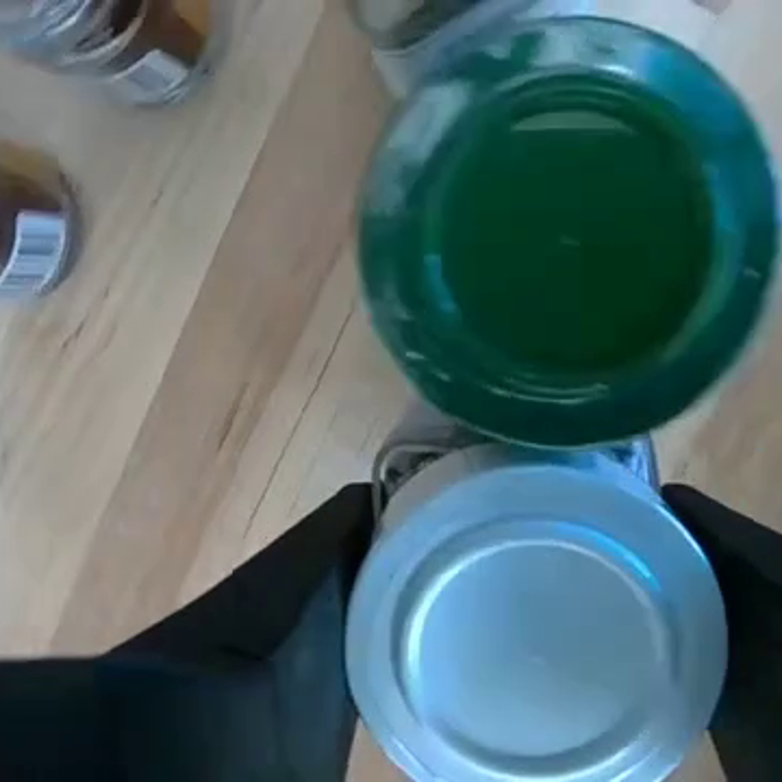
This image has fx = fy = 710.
<question>sideways + vertical offset from gripper axis to the green-lidded jar seen at (568, 229)
Measure in centimeters.</question>
<answer>Translate 0.2 cm to the right and 4.6 cm up.</answer>
<question>What is the separation between the fingertips and the white-lidded jar seen at (533, 631) in centimeters?</question>
<answer>It measures 3.3 cm.</answer>
